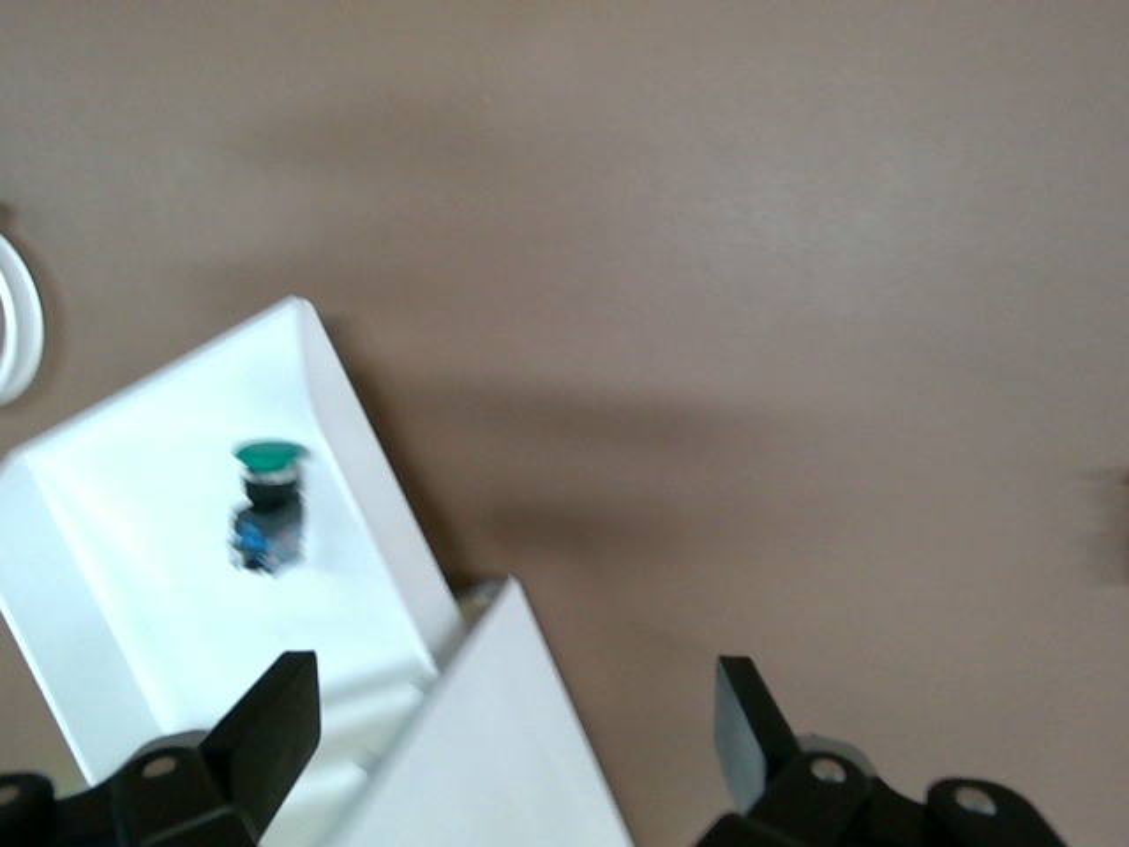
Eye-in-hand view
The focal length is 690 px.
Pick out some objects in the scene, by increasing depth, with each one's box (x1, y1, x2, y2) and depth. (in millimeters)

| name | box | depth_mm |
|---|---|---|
| small green-topped bottle | [231, 441, 307, 573] | 415 |
| white ring | [0, 236, 44, 406] | 534 |

